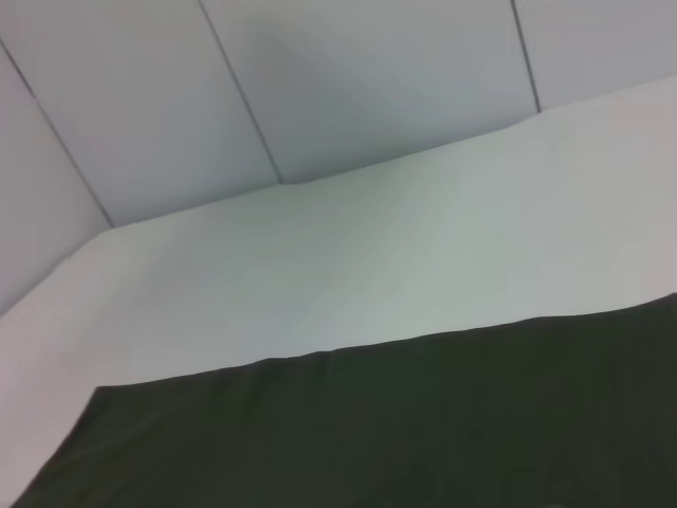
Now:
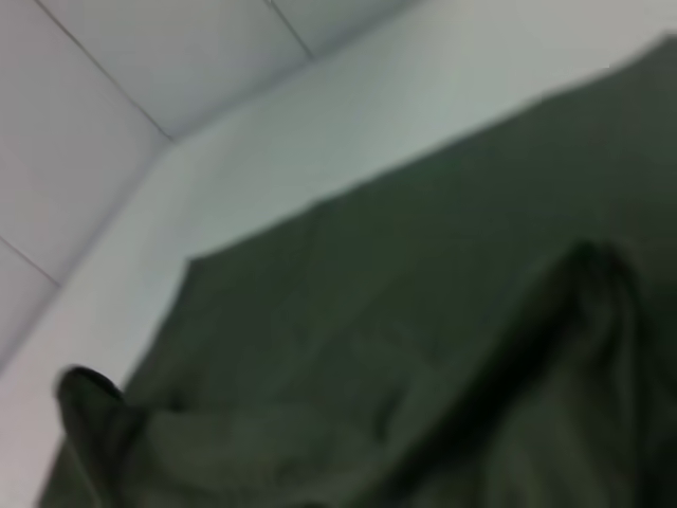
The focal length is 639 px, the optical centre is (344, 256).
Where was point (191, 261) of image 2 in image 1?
[100, 390]
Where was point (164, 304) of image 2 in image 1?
[53, 433]
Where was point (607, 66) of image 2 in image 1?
[615, 300]
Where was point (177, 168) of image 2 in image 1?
[108, 258]
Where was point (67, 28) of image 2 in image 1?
[30, 86]
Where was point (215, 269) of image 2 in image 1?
[126, 406]
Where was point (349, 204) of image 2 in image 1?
[304, 373]
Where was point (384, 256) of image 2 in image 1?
[341, 462]
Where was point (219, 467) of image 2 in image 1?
out of view
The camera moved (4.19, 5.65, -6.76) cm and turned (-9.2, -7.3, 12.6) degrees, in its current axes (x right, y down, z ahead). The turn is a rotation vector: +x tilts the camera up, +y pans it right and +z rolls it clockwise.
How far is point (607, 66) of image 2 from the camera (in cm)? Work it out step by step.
Match in image 1: (615, 300)
Lens distortion: small
Without the rotation = (615, 300) rotated by (9.2, 7.3, -12.6) degrees = (712, 123)
Disparity in x = 712 - 607 = 105 px
Pixels from centre = 712 - 344 = 368 px
Depth = (focal length · move right - pixels from centre · move ahead) / disparity = (639 · 4.19 - 368 · (-6.76)) / 105 = (2677.41 - (-2487.68)) / 105 = 5165.09 / 105 = 49.2 cm
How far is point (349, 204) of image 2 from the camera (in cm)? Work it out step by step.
Match in image 1: (304, 373)
Lens distortion: small
Without the rotation = (304, 373) rotated by (9.2, 7.3, -12.6) degrees = (400, 267)
Disparity in y = 267 - 204 = 63 px
Pixels from centre = 267 - 256 = 11 px
Depth = (focal length · move down - pixels from centre · move ahead) / disparity = (639 · 5.65 - 11 · (-6.76)) / 63 = (3610.35 - (-74.36)) / 63 = 3684.71 / 63 = 58.5 cm
